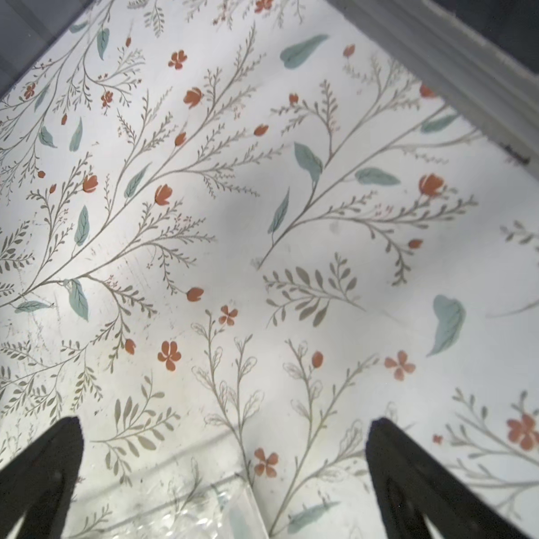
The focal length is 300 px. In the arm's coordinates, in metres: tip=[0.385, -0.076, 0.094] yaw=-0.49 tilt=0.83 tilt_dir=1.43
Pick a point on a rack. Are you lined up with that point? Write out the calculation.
Rack: pixel (230, 511)
Spot straight below the gripper: (270, 402)
Offset right in the image: about -0.025 m
Offset up in the image: about -0.052 m
Image right, in the arm's axes = (cos(yaw), sin(yaw)) = (cos(-0.49), sin(-0.49)) = (0.882, -0.471)
Image up, in the arm's axes = (-sin(yaw), cos(yaw)) = (0.471, 0.882)
Move = offset right * image right + offset up * image up = -0.025 * (0.882, -0.471) + (-0.052) * (0.471, 0.882) = (-0.047, -0.034) m
New position = tip + move = (0.385, -0.076) + (-0.047, -0.034) = (0.338, -0.110) m
Distance to move = sqrt((-0.047)^2 + (-0.034)^2) = 0.058 m
Lined up (within 0.02 m)? 0.058 >= 0.02, so no
